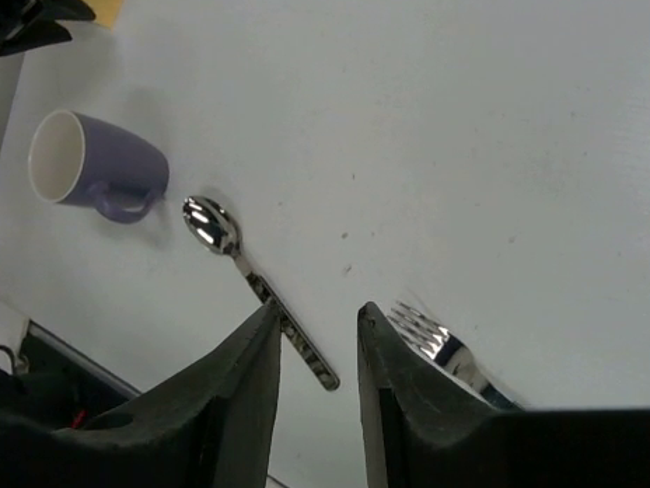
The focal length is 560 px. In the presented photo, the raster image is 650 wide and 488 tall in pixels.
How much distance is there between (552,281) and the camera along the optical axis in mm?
350

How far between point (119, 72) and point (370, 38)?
1.012 feet

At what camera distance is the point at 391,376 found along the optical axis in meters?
0.09

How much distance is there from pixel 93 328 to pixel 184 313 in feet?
0.44

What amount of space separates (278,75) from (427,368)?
1.397 feet

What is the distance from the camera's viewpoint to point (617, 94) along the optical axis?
338 mm

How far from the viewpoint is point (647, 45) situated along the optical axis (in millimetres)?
331

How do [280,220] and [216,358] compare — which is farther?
[280,220]

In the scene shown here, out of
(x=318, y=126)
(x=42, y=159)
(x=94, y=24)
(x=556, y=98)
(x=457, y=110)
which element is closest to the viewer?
(x=556, y=98)

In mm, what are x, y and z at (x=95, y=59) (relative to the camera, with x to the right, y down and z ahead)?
(-259, -209, 627)

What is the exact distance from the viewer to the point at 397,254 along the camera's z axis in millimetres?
410

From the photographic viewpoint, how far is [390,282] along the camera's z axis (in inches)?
16.18

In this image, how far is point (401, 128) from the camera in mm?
416

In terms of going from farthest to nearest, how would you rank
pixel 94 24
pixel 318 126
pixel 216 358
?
1. pixel 94 24
2. pixel 318 126
3. pixel 216 358

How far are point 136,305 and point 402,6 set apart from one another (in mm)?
372

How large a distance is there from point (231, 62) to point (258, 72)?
3.6 centimetres

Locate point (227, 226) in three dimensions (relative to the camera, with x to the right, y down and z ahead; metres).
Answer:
(-0.084, -0.015, 0.484)

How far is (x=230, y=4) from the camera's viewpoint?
0.52 m

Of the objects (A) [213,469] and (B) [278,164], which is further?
(B) [278,164]

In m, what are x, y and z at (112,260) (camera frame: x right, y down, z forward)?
(-0.221, 0.017, 0.581)

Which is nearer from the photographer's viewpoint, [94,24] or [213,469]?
[213,469]

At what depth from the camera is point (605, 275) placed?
0.33 m

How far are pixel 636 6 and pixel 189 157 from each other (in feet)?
1.26
